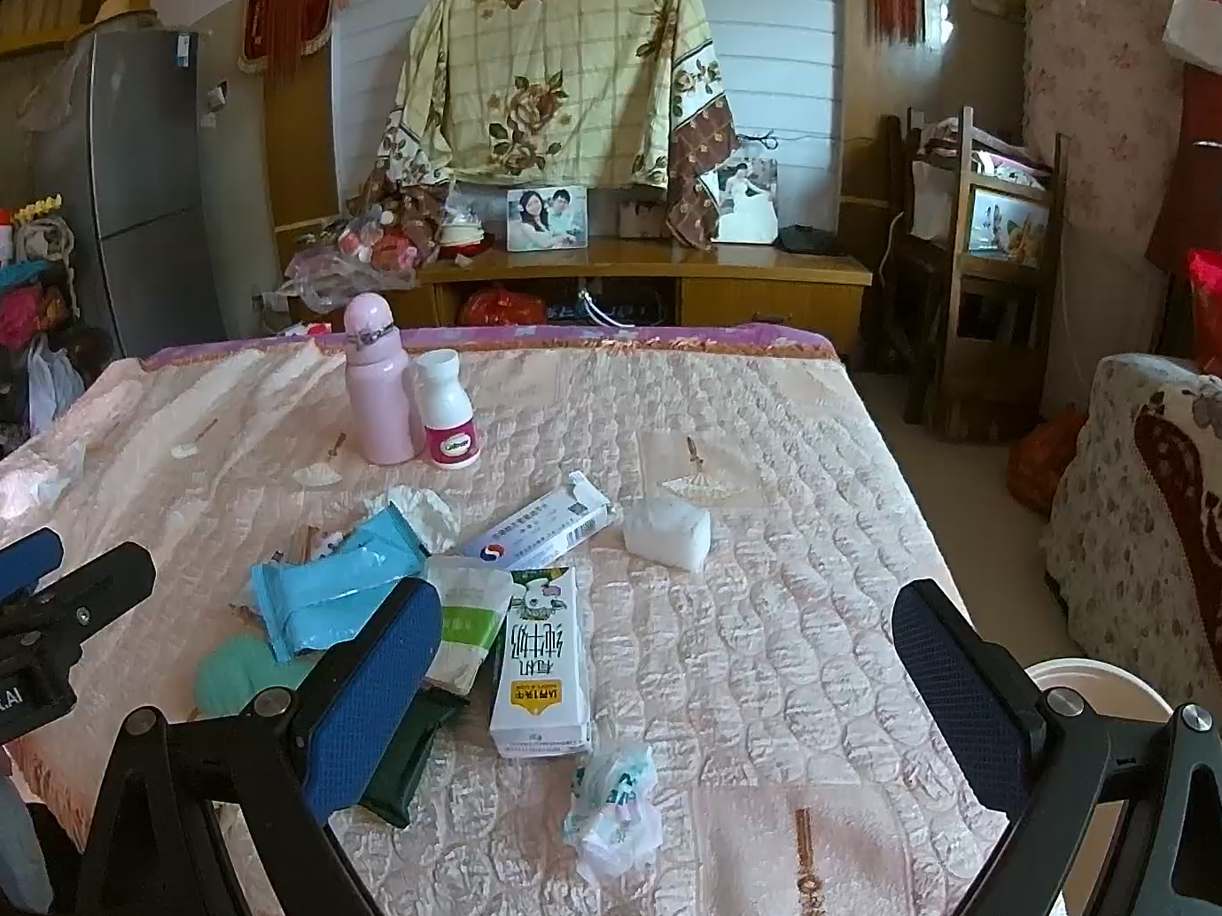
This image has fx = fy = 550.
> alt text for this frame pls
An open gripper over a quilted pale pink cover scattered with bottles, packets and boxes, with a cabinet and framed photos behind.
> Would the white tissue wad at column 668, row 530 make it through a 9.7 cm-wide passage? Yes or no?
yes
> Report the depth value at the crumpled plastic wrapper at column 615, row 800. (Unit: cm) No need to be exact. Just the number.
19
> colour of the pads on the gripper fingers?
dark blue
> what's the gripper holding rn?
nothing, jaws are open
